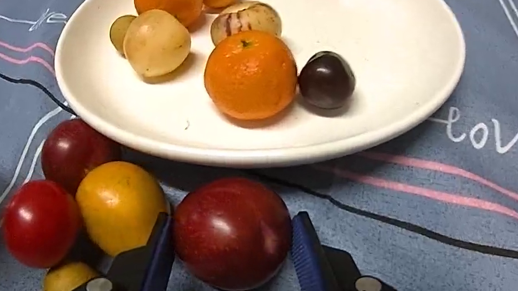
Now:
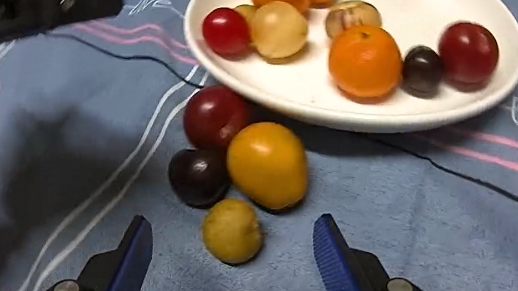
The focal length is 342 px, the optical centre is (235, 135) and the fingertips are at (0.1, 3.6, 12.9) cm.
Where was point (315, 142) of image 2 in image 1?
[181, 180]
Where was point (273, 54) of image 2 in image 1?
[149, 72]
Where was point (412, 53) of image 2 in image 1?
[312, 61]
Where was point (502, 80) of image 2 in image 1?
[433, 88]
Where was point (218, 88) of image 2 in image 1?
[75, 119]
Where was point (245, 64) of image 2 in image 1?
[117, 85]
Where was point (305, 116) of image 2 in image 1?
[164, 153]
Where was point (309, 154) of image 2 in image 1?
[177, 194]
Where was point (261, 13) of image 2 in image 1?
[136, 24]
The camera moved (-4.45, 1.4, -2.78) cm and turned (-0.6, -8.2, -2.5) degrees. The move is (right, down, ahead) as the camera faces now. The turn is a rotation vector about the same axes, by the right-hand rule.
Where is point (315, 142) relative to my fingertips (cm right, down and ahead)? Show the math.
Same point in image 1: (181, 180)
Lens distortion: small
Corrected for the turn = (181, 180) rotated by (0.6, 8.2, 2.5) degrees = (229, 175)
Shift in x = 229 - 315 = -86 px
Pixels from centre = 229 - 235 = -6 px
Depth = (focal length × move right - pixels from centre × move ahead) / shift = (342 × (-4.45) - (-6) × (-2.78)) / (-86) = (-1521.9 - 16.68) / (-86) = -1538.58 / (-86) = 17.9 cm
Right of the camera = (x - centre x) × depth / focal length = (315 - 235) × 17.9 / 342 = 4.2 cm
Down from the camera = (y - centre y) × depth / focal length = (142 - 135) × 17.9 / 342 = 0.4 cm
From the fingertips = (right, down, depth) - fingertips = (4.2, 0.4, 17.9) - (0.1, 3.6, 12.9) = (4.1, -3.2, 5.0) cm
Between the fingers? no
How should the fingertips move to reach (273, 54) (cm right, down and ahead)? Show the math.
Same point in image 1: (149, 72)
Lens distortion: small
Corrected for the turn = (149, 72) rotated by (0.6, 8.2, 2.5) degrees = (202, 67)
Shift in x = 202 - 273 = -71 px
Pixels from centre = 202 - 235 = -33 px
Depth = (focal length × move right - pixels from centre × move ahead) / shift = (342 × (-4.45) - (-33) × (-2.78)) / (-71) = (-1521.9 - 91.74) / (-71) = -1613.64 / (-71) = 22.7 cm
Right of the camera = (x - centre x) × depth / focal length = (273 - 235) × 22.7 / 342 = 2.5 cm
Down from the camera = (y - centre y) × depth / focal length = (54 - 135) × 22.7 / 342 = -5.4 cm
From the fingertips = (right, down, depth) - fingertips = (2.5, -5.4, 22.7) - (0.1, 3.6, 12.9) = (2.4, -9.0, 9.8) cm
Between the fingers? no
